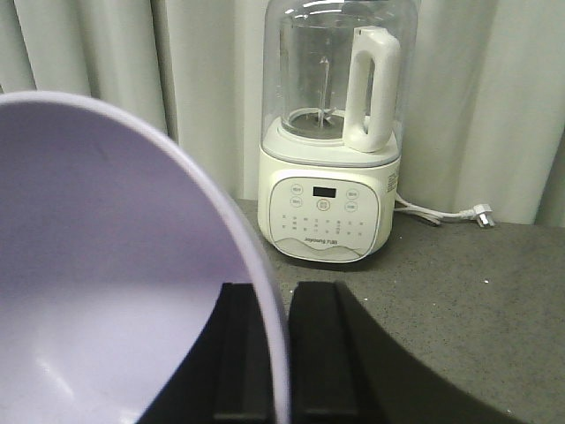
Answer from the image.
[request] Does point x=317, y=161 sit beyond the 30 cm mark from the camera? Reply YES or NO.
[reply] YES
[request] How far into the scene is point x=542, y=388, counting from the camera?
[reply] ~47.2 cm
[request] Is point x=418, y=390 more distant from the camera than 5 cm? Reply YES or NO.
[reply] YES
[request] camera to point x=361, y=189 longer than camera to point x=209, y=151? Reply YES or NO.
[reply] NO
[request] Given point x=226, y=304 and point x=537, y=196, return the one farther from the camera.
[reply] point x=537, y=196
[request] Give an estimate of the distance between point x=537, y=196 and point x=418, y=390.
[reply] ~77.0 cm
